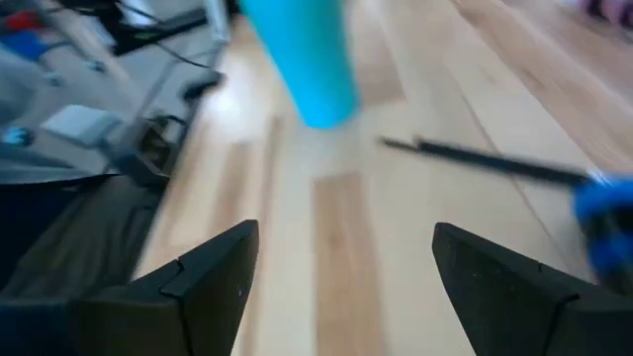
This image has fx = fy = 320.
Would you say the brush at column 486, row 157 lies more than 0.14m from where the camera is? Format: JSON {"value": true}
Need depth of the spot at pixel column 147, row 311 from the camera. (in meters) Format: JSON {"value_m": 0.049}
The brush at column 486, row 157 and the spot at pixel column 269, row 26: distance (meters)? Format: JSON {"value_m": 0.175}
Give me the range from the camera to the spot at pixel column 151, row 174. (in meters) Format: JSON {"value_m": 0.287}
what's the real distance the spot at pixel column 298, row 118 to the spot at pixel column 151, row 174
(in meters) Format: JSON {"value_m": 0.144}
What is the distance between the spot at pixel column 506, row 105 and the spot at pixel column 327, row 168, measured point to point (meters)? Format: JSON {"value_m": 0.145}
